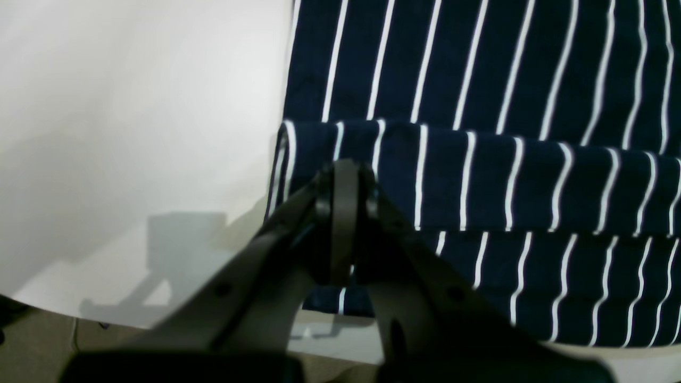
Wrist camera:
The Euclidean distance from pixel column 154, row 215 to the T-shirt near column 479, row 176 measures 20.4 cm.
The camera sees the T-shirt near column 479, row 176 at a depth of 18.4 cm.
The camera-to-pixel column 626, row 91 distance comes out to 18.6 cm.
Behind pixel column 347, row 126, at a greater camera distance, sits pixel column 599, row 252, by 3.5 cm.
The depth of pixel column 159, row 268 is 18.2 cm.
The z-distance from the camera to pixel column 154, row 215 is 17.8 cm.
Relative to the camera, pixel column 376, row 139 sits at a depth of 17.3 cm.
